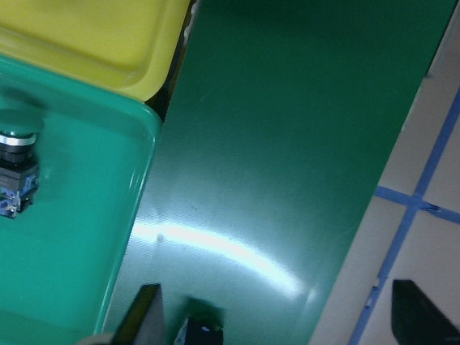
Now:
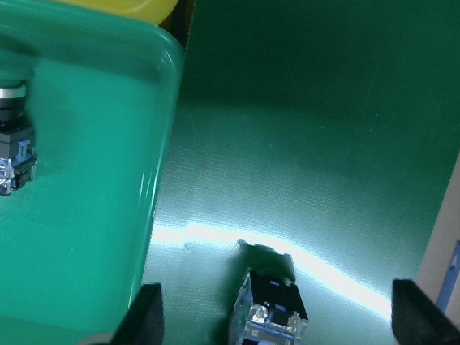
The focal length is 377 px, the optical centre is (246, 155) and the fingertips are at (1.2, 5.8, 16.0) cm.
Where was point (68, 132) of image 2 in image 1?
[66, 170]
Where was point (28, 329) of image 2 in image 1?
[18, 321]
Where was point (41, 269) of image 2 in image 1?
[33, 275]
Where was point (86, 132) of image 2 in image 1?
[80, 171]
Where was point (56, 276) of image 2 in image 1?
[45, 281]
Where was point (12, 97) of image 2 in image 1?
[24, 145]
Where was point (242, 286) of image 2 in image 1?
[182, 328]
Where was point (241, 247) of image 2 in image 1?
[182, 300]
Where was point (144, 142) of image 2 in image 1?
[125, 184]
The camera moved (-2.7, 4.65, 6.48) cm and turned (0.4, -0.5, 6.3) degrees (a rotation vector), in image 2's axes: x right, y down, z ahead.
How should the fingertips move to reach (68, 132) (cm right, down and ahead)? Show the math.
In image 1: (66, 170)
Lens distortion: small
With the camera's turn undone = (66, 170) rotated by (-0.4, 0.5, -6.3) degrees = (73, 192)
Disparity in y = 192 - 132 = 60 px
Pixels from centre = 192 - 155 = 37 px
Depth = (focal length × move down - pixels from centre × move ahead) / disparity = (377 × 4.65 - 37 × 6.48) / 60 = (1753.05 - 239.76) / 60 = 1513.29 / 60 = 25.2 cm
Right of the camera = (x - centre x) × depth / focal length = (68 - 246) × 25.2 / 377 = -11.9 cm
Down from the camera = (y - centre y) × depth / focal length = (132 - 155) × 25.2 / 377 = -1.5 cm
From the fingertips = (right, down, depth) - fingertips = (-11.9, -1.5, 25.2) - (1.2, 5.8, 16.0) = (-13.1, -7.3, 9.2) cm
Is that point where the fingertips would close? no
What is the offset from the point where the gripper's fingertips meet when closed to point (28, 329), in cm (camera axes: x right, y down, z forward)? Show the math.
In image 1: (18, 321)
Lens distortion: small
With the camera's turn undone = (18, 321) rotated by (-0.4, 0.5, -6.3) degrees = (41, 347)
Disparity in y = 347 - 329 = 18 px
Pixels from centre = 347 - 155 = 192 px
Depth = (focal length × move down - pixels from centre × move ahead) / disparity = (377 × 4.65 - 192 × 6.48) / 18 = (1753.05 - 1244.16) / 18 = 508.89 / 18 = 28.3 cm
Right of the camera = (x - centre x) × depth / focal length = (28 - 246) × 28.3 / 377 = -16.4 cm
Down from the camera = (y - centre y) × depth / focal length = (329 - 155) × 28.3 / 377 = 13.1 cm
From the fingertips = (right, down, depth) - fingertips = (-16.4, 13.1, 28.3) - (1.2, 5.8, 16.0) = (-17.6, 7.3, 12.3) cm
Is that point where the fingertips would close? no
